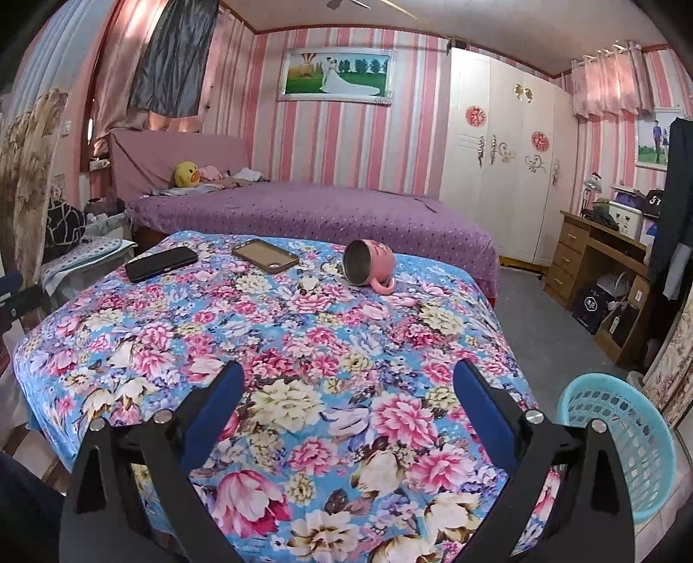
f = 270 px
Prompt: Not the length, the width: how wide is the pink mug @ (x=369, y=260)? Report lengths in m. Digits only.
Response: 0.090

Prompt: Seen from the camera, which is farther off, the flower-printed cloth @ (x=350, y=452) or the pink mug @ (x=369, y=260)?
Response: pink mug

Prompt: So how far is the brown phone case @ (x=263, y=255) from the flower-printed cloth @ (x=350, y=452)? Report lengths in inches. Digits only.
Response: 16.3

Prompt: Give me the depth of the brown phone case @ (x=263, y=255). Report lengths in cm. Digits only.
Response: 50.8

